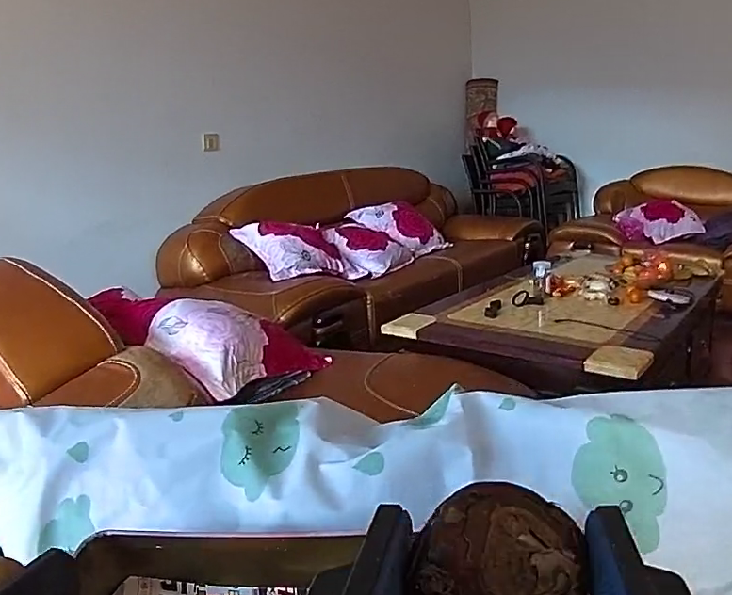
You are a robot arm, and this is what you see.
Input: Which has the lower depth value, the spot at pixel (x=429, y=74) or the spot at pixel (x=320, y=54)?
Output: the spot at pixel (x=320, y=54)
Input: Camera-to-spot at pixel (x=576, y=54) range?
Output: 4.0 m
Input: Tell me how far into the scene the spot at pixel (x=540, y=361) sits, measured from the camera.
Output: 1.4 m
